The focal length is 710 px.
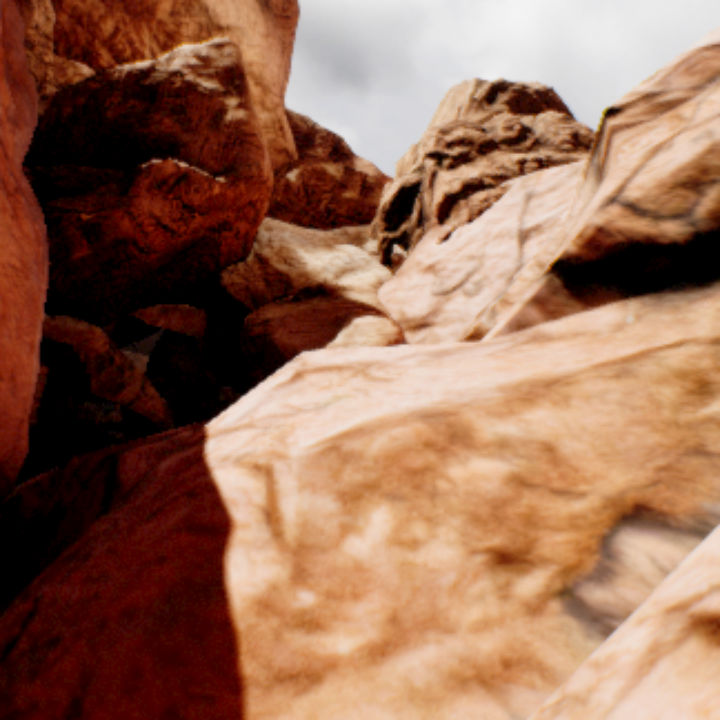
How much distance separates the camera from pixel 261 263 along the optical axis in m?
34.0

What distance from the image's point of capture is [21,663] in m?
6.28

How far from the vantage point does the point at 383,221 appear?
118 ft

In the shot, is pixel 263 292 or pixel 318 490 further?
pixel 263 292

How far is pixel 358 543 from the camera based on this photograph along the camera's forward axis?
6.33 meters

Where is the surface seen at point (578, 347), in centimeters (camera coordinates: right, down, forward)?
(227, -22, 827)

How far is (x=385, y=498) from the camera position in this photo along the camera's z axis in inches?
260

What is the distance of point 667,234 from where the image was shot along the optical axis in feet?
28.5

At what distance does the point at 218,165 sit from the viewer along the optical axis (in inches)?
1076

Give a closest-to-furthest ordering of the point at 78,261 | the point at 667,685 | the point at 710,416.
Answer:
the point at 667,685 → the point at 710,416 → the point at 78,261

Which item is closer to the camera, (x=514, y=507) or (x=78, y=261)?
(x=514, y=507)

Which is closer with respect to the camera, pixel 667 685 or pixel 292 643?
pixel 667 685

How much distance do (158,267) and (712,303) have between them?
2458 centimetres

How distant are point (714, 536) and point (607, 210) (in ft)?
16.7

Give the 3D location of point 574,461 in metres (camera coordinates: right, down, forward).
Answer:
(1.75, 0.78, 6.71)

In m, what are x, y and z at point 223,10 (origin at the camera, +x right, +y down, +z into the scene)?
(-8.34, -21.62, 40.26)

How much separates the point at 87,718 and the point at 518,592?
3333mm

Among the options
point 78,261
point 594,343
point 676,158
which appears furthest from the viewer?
point 78,261

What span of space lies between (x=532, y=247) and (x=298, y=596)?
2183 cm

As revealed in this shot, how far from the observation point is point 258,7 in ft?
144

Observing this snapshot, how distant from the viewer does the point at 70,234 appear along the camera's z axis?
2428cm

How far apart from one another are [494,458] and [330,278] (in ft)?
88.9

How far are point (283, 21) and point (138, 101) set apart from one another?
81.4 ft
